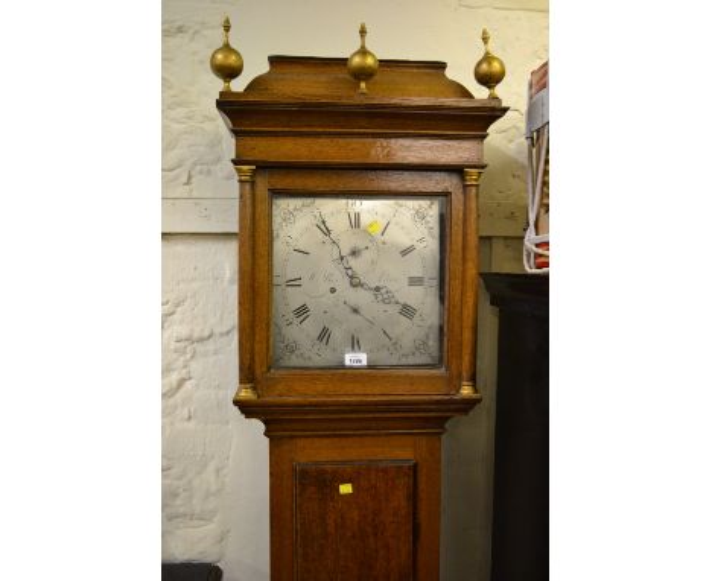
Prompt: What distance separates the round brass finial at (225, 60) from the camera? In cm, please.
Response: About 143 centimeters.

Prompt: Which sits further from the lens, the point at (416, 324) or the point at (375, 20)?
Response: The point at (375, 20).

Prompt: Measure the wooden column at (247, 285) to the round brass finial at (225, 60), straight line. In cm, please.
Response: About 40 centimeters.

